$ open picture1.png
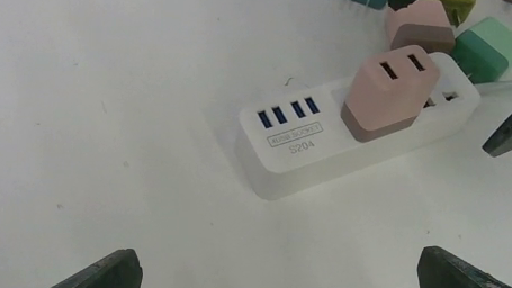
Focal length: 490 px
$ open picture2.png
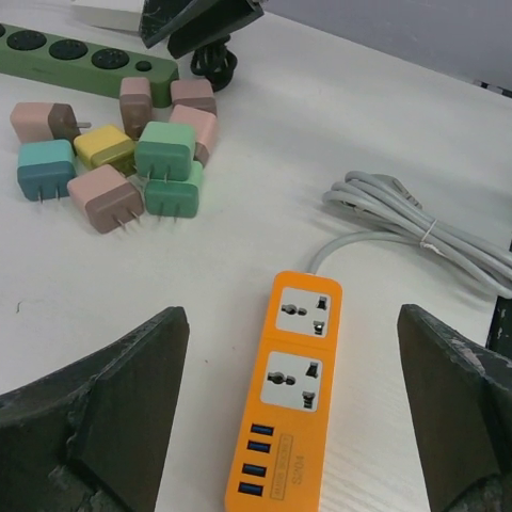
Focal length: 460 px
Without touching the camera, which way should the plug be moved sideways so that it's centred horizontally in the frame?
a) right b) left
a) right
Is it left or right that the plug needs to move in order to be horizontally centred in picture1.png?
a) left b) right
a) left
